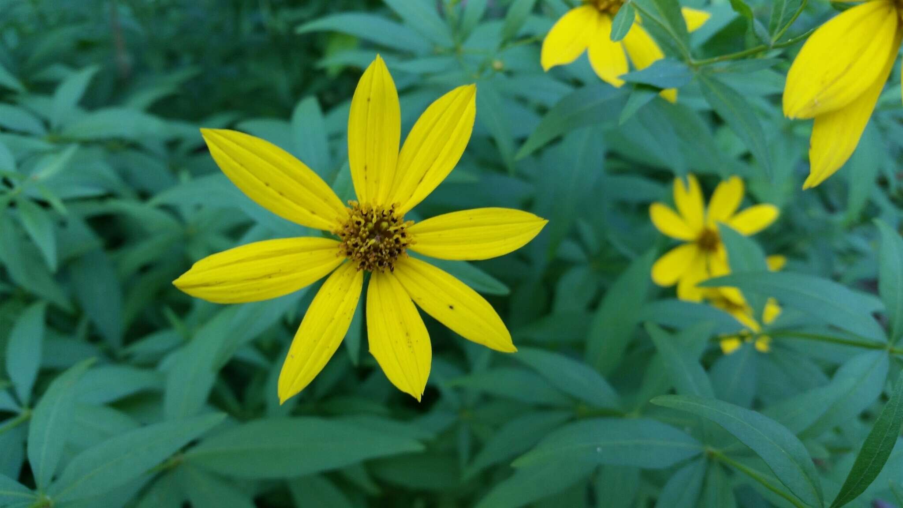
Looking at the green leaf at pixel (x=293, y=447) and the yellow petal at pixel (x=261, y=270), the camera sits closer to the yellow petal.
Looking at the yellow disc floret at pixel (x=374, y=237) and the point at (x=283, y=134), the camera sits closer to the yellow disc floret at pixel (x=374, y=237).
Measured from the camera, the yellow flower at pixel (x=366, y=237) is 12 cm away.
